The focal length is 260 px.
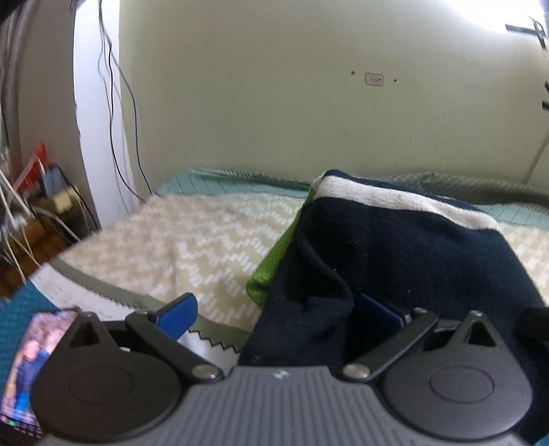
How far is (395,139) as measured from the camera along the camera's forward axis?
0.418 meters

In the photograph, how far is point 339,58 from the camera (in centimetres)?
37.2

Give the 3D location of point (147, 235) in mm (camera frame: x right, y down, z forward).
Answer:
(-188, 0, 325)

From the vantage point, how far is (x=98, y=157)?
0.451 meters

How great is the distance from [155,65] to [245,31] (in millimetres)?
227

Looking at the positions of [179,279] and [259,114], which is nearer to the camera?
[179,279]

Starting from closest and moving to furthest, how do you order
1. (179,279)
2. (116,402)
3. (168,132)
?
(116,402), (179,279), (168,132)

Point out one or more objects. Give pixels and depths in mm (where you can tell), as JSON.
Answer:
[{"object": "green cloth", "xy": [271, 271]}, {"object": "phone", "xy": [24, 364]}, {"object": "navy knit garment", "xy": [395, 254], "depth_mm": 141}, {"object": "zigzag bedcover", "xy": [206, 247], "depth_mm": 289}]

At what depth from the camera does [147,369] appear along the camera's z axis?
2.17 inches

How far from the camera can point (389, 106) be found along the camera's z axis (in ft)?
1.289

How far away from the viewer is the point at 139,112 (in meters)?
0.497

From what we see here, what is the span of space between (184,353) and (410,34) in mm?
542

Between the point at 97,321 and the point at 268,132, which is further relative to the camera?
the point at 268,132

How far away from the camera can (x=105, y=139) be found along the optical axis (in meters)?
0.456

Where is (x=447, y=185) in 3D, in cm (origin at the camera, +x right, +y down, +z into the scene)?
(31.2, -9.5, 40.0)

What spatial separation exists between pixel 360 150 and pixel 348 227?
34.7 cm

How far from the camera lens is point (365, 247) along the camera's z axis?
146mm

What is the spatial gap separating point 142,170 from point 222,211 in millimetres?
337
